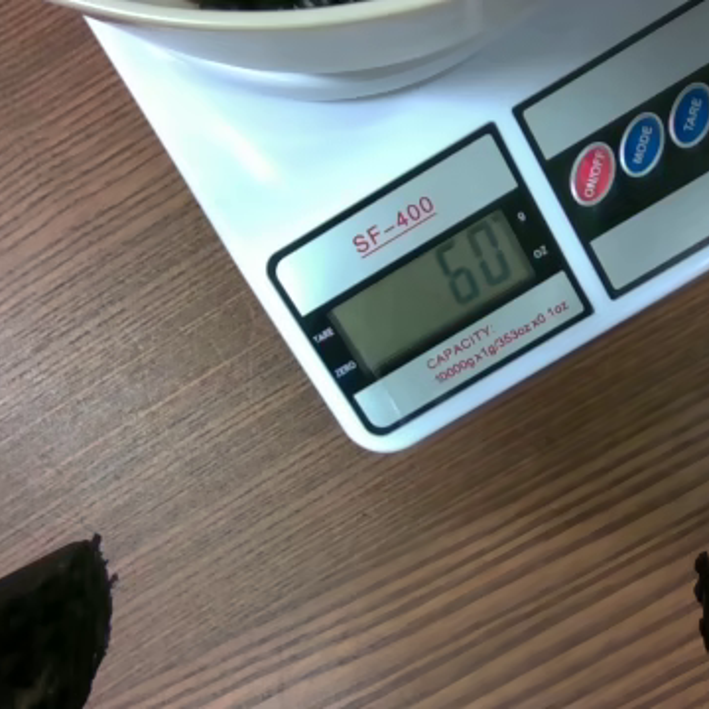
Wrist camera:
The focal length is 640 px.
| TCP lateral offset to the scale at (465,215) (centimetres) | right 1 |
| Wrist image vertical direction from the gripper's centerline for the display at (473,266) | up |
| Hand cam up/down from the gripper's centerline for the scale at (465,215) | up |
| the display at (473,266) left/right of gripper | right |
